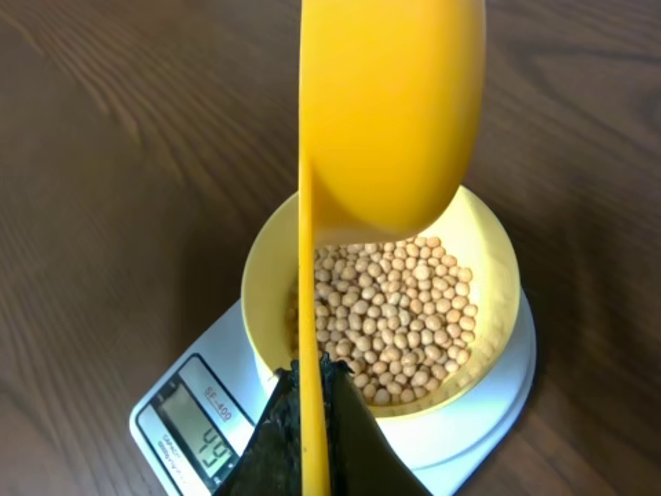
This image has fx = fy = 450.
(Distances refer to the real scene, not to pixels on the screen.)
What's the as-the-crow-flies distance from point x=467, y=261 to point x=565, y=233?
~8.8 centimeters
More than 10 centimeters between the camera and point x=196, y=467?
Yes
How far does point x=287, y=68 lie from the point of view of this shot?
It's roughly 38.8 centimeters from the lens.
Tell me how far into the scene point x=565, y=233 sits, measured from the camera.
Point x=565, y=233 sits about 27.5 centimeters away.
